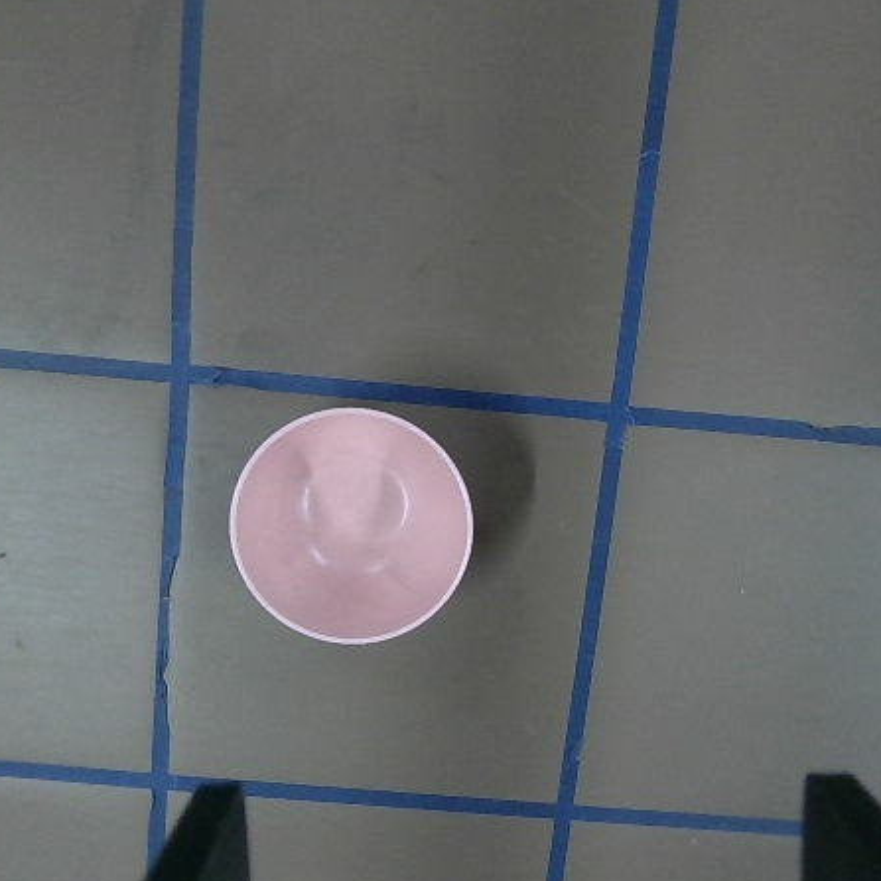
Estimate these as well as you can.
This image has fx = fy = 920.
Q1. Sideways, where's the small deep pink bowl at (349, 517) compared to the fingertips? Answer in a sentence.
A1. The lateral offset of the small deep pink bowl at (349, 517) from the gripper fingertips is 7.1 cm left.

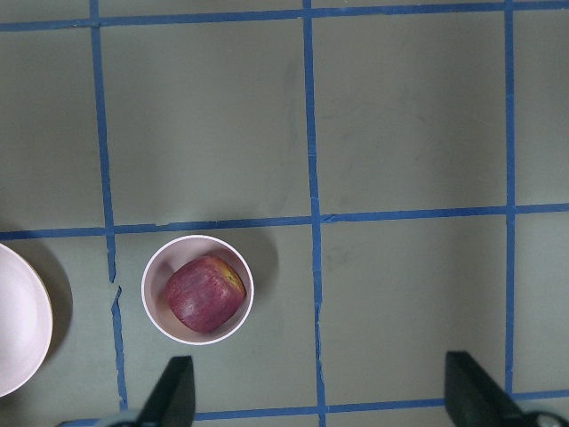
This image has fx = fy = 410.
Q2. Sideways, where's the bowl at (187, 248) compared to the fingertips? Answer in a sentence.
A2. The lateral offset of the bowl at (187, 248) from the gripper fingertips is 13.2 cm left.

